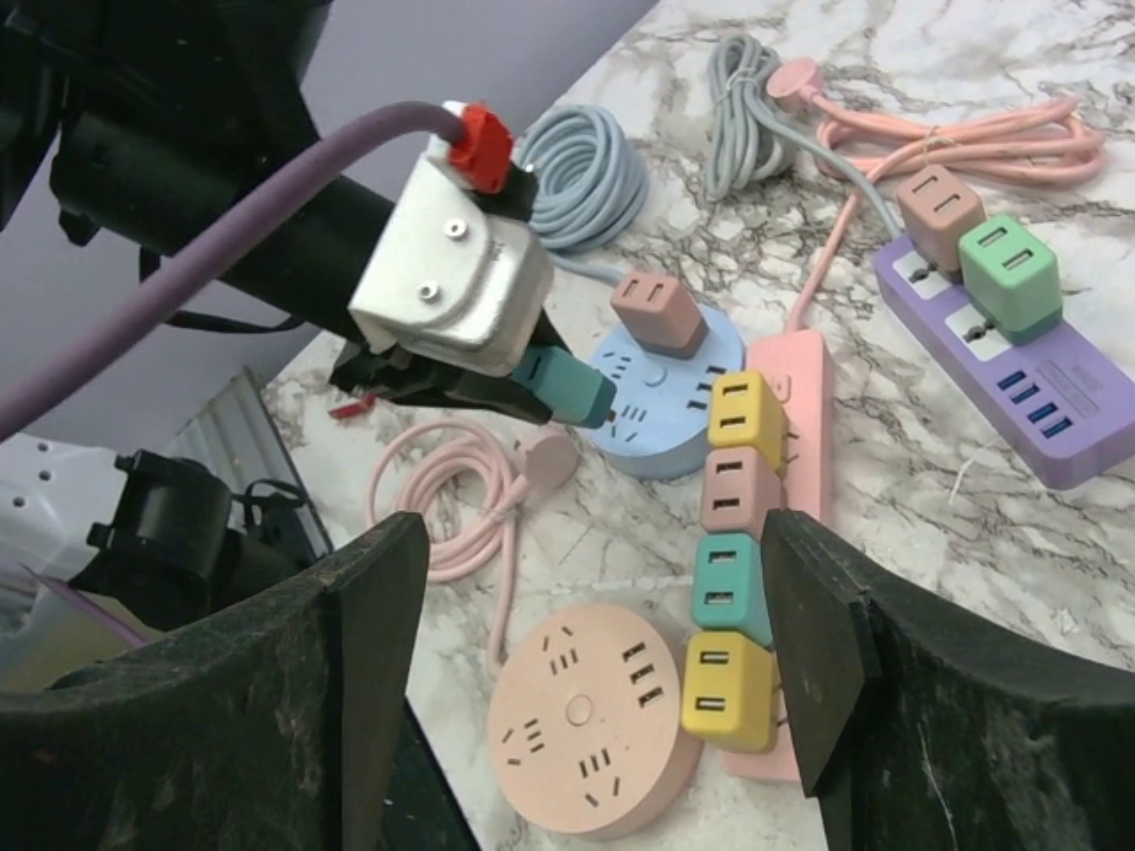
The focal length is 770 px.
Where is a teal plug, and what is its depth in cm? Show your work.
Position in the image: (1009, 265)
Edge pixels: (980, 225), (1046, 330)
Apparent size = √((1046 − 980)² + (330 − 225)²) = 124 px
Real size ≈ 5.6 cm
Depth = focal length × real size ÷ apparent size = 770 × 5.6 ÷ 124 = 34.8 cm
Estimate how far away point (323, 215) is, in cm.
26.6
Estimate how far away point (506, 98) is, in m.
0.742
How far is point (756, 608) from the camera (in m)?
0.315
